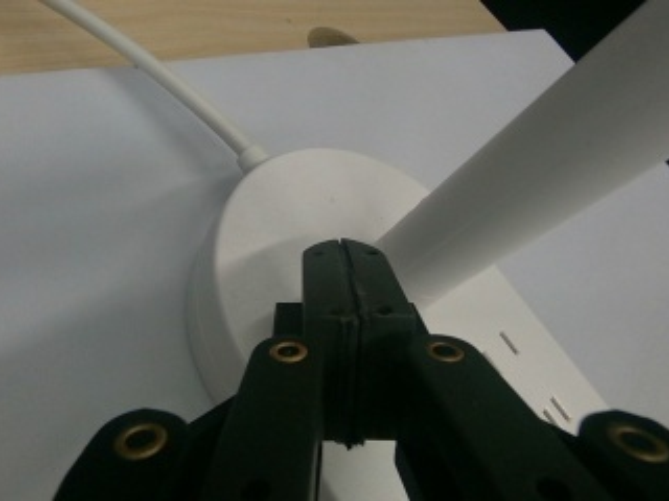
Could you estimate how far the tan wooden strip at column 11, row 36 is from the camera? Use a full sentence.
Judging by eye, the tan wooden strip at column 11, row 36 is 17.0 cm from the camera.
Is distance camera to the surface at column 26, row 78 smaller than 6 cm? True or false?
False.
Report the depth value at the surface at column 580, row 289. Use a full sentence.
The photo places the surface at column 580, row 289 at a depth of 24.2 cm.
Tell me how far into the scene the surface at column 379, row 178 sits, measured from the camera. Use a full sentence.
The camera is separated from the surface at column 379, row 178 by 15.5 cm.
